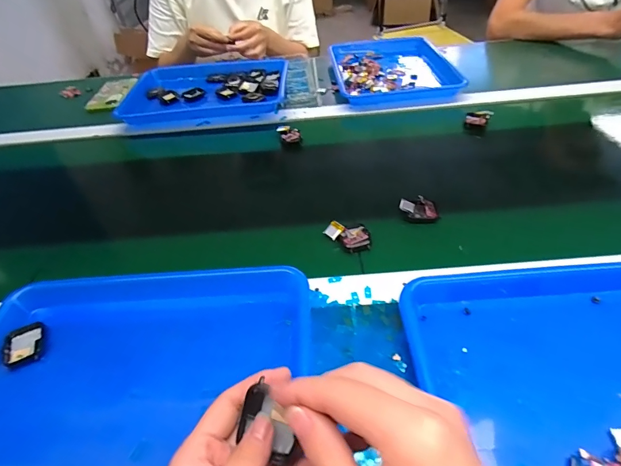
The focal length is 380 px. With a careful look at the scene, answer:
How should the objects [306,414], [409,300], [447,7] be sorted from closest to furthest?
[306,414]
[409,300]
[447,7]

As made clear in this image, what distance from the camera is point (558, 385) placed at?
332 millimetres

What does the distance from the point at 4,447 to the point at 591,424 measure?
21.03 inches

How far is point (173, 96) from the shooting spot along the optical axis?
776 millimetres

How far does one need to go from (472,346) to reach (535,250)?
0.345 metres

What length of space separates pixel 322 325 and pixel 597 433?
0.243 meters

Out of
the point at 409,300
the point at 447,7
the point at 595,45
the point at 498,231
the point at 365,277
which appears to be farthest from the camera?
the point at 447,7

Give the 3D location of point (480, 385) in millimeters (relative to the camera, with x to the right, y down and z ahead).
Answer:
(151, 135, 334)

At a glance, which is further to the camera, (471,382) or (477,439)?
(471,382)

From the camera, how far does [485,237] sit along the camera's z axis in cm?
65.9

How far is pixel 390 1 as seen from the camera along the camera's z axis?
214.7 centimetres

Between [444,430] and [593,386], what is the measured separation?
10.15 inches

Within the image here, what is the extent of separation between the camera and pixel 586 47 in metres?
0.964

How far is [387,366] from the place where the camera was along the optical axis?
359mm

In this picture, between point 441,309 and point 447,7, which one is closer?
point 441,309

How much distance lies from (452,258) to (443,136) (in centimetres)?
21.9

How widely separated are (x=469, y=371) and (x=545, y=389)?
0.210 ft

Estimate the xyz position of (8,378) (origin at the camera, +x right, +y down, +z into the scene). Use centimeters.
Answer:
(-29.6, 14.3, 37.2)

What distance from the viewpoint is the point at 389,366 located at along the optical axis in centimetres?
35.8

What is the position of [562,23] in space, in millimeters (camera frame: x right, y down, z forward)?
(571, -474, 858)

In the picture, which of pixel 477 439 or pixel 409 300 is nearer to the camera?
pixel 477 439

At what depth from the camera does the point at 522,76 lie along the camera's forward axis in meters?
0.939

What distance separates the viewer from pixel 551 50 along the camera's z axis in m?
0.893
